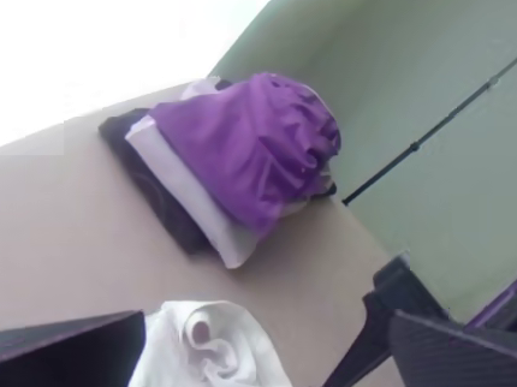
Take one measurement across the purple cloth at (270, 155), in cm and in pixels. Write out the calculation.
True span ≈ 15.6 cm
Opposite edges: (221, 91), (303, 197)
Span in the image = √((303 - 221)² + (197 - 91)²) = 134 px
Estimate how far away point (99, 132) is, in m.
0.43
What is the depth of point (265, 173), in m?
0.43
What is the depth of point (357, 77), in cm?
165.4
